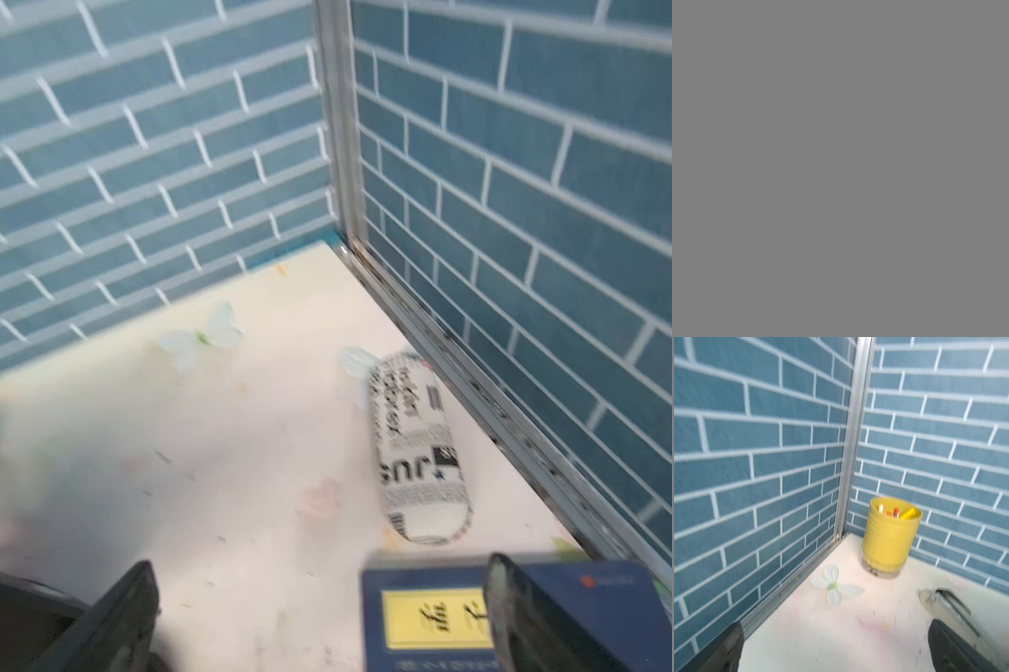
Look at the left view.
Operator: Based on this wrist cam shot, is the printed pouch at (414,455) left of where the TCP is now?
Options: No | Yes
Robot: No
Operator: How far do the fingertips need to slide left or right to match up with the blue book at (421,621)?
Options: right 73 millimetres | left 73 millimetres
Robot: right 73 millimetres
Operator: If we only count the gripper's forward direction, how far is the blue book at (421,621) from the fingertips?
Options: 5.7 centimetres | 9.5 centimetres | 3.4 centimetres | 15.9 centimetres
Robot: 9.5 centimetres
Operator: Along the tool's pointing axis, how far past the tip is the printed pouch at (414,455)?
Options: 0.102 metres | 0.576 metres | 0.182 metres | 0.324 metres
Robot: 0.182 metres
